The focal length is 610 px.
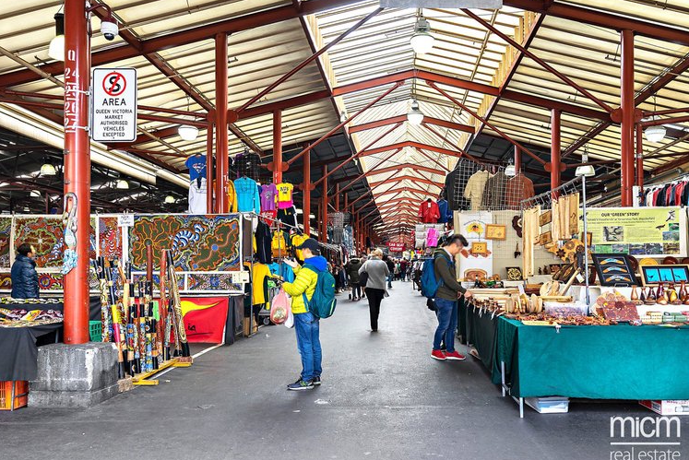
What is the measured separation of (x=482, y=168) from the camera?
15.2m

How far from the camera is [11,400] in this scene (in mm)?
5831

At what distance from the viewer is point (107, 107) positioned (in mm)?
6372

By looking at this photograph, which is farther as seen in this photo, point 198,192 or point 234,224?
point 198,192

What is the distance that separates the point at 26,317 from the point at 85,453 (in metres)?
2.63

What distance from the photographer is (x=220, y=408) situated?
5.82 meters

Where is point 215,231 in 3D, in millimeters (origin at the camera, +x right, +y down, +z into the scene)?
(-2277, 33, 10718)

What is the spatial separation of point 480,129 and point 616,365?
1520 centimetres

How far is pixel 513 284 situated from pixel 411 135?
52.1 feet

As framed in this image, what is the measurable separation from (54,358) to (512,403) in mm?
4531

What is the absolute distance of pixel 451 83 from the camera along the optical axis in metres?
17.2

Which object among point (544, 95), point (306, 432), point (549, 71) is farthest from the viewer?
point (544, 95)

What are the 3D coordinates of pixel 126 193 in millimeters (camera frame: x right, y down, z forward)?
(-10030, -1700, 27958)

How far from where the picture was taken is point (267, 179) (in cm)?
2726

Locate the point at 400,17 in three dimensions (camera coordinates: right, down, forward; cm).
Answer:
(132, -498, 1436)

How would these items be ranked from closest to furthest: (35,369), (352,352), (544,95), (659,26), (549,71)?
1. (35,369)
2. (352,352)
3. (659,26)
4. (549,71)
5. (544,95)

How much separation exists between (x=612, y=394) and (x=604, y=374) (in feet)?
0.59

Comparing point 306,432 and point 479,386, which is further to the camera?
point 479,386

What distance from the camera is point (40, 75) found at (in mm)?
11678

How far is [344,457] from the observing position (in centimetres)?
435

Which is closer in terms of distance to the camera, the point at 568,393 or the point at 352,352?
the point at 568,393

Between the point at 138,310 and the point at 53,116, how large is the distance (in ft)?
29.1

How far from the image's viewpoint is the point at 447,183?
50.5 ft
